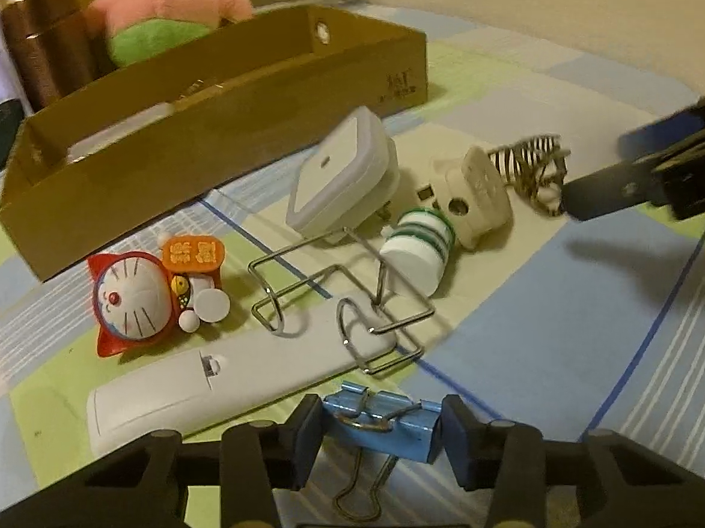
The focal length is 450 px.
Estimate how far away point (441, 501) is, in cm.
14.8
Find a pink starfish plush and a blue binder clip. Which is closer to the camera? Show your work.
Pink starfish plush: pixel (163, 6), depth ≈ 42.0 cm
Blue binder clip: pixel (384, 421), depth ≈ 14.1 cm
Comparison: 14.1 < 42.0
Closer to the camera: blue binder clip
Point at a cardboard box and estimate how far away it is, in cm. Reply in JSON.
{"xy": [257, 91], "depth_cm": 26.1}
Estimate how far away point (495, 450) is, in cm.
10.0
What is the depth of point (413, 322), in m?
0.20
